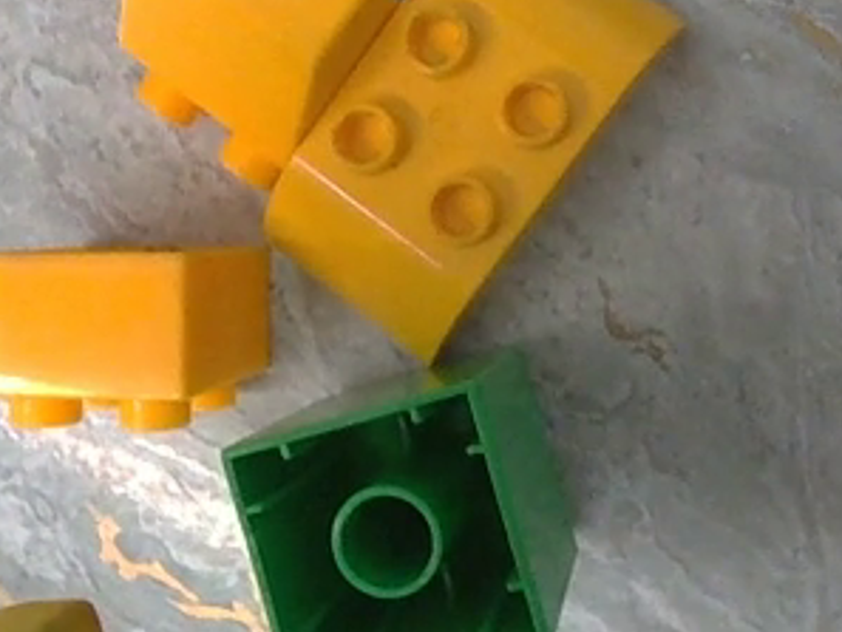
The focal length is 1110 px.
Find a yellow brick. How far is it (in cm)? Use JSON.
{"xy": [514, 46], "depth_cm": 14.6}
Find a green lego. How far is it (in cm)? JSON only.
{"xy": [401, 505], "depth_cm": 14.1}
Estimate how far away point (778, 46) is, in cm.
16.2
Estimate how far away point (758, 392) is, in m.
0.163
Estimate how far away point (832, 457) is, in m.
0.161
